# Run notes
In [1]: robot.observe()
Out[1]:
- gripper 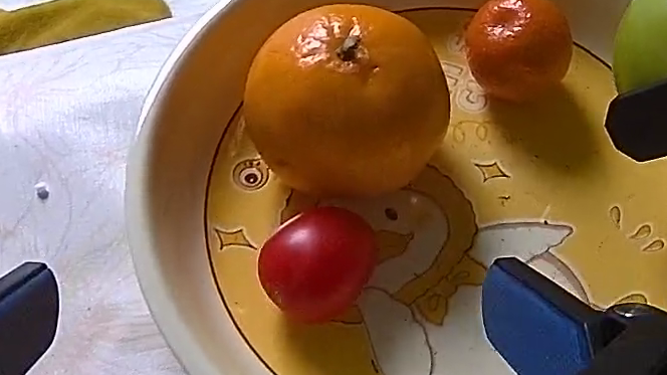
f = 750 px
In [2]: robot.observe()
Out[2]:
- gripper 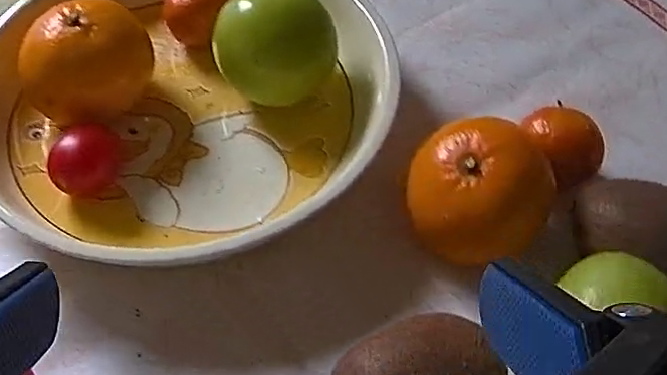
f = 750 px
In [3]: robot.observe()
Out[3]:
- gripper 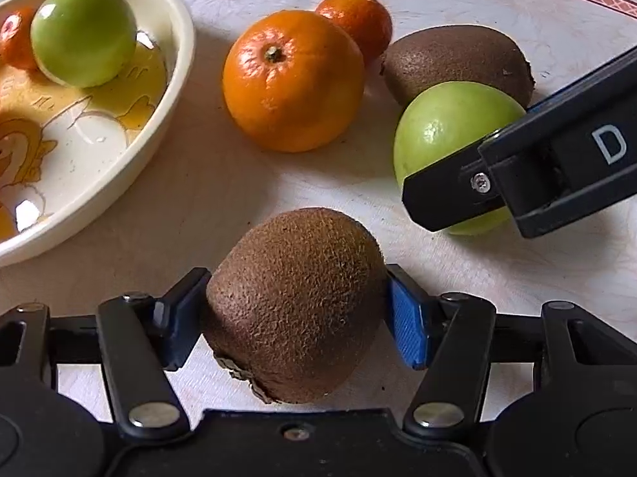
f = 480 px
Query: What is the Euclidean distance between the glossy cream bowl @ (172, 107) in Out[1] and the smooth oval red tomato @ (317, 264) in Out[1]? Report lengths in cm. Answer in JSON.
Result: {"estimate_cm": 7.1}
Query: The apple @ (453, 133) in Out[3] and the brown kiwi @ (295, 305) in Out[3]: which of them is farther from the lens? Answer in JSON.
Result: {"estimate": "apple"}
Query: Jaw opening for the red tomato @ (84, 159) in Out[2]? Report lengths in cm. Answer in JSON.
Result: {"estimate_cm": 3.3}
